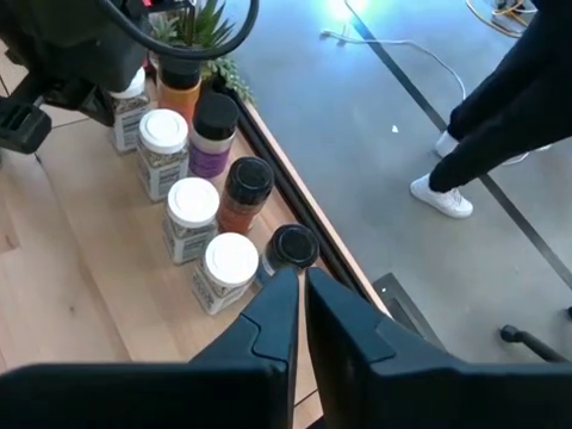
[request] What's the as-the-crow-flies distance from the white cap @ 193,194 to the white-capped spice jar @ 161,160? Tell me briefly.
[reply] That's roughly 2.4 inches.
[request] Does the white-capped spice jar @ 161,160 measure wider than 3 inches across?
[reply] no
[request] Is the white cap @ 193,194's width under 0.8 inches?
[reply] no
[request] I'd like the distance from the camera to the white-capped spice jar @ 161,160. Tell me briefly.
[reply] That's 14.7 inches.
